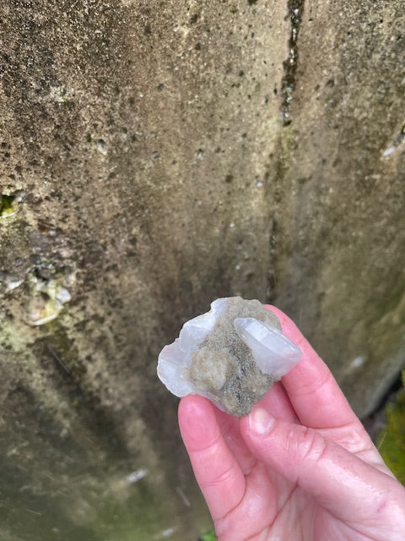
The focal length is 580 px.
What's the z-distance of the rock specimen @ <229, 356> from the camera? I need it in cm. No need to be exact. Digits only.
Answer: 23
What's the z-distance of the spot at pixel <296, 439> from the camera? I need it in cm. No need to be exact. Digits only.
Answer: 22
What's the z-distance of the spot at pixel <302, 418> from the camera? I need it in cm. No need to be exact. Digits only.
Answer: 26
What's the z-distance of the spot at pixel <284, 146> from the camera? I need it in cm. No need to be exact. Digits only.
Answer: 26
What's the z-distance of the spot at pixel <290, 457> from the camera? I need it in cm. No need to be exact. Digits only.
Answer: 22
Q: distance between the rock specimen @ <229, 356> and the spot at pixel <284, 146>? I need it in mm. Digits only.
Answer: 100
